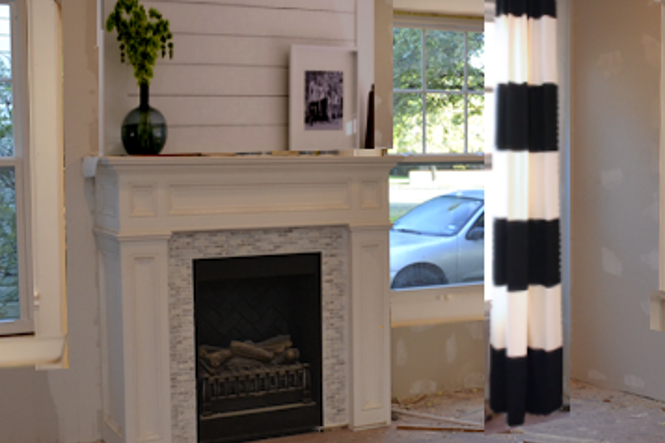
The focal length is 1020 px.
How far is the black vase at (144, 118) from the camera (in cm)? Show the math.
Endpoints: (144, 82), (143, 155)
Real span: about 32.6 cm
Apparent span = sqrt((144 - 143)^2 + (155 - 82)^2) = 73 px
Distance = focal length * real span / apparent span = 1020 * 32.6 / 73 = 455.5 cm
